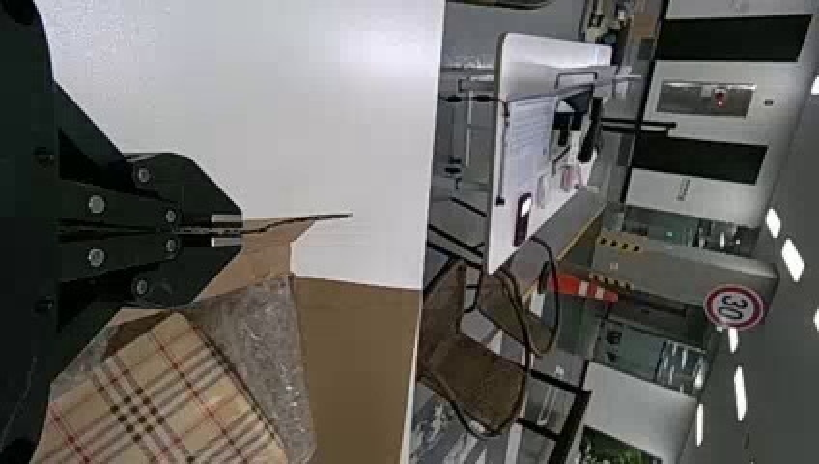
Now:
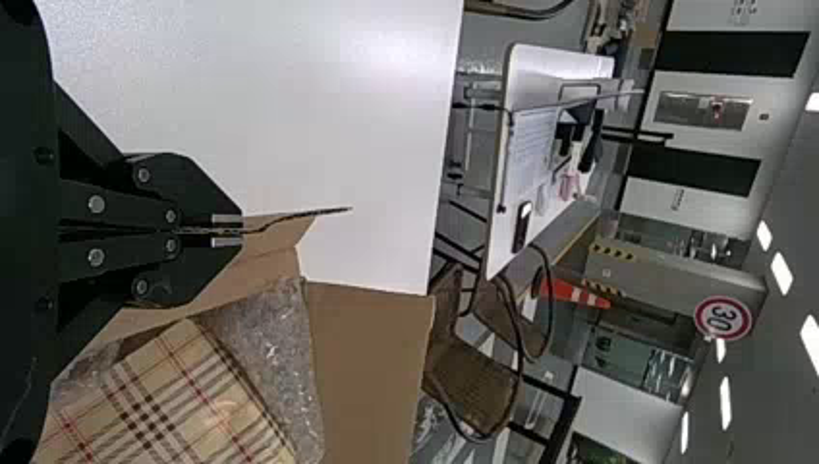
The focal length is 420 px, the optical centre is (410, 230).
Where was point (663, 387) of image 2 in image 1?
[676, 379]
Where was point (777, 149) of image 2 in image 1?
[783, 135]
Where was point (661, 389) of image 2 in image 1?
[674, 381]
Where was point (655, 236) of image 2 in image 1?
[663, 227]
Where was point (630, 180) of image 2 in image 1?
[635, 172]
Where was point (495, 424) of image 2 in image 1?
[504, 421]
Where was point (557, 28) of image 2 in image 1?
[553, 19]
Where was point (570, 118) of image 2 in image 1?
[568, 108]
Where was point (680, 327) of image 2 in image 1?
[691, 318]
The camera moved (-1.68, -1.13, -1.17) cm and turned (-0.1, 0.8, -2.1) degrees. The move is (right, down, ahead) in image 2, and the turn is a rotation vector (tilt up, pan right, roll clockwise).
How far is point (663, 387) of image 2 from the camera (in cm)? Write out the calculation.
Same point in image 1: (676, 379)
Lens distortion: small
Corrected for the turn = (676, 379) rotated by (0.1, -0.8, 2.1) degrees = (662, 386)
Parallax in x = 662 − 663 = -1 px, too small to triangulate
Estimated depth ≈ 862.3 cm
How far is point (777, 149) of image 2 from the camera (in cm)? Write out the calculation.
Same point in image 1: (783, 135)
Lens distortion: small
Corrected for the turn = (783, 135) rotated by (0.1, -0.8, 2.1) degrees = (776, 149)
Parallax in x = 776 − 777 = -1 px, too small to triangulate
Estimated depth ≈ 765.1 cm
